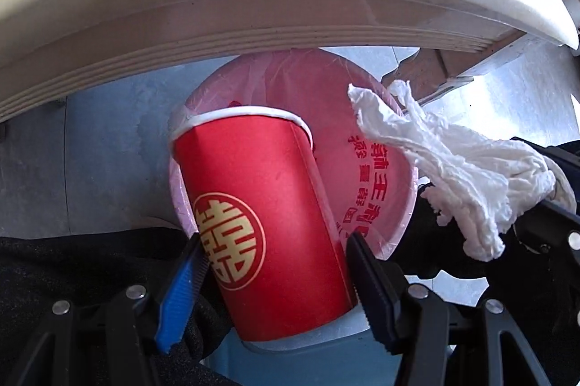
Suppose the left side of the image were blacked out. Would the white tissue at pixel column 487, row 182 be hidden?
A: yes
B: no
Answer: B
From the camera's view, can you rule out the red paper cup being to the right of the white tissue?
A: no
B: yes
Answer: B
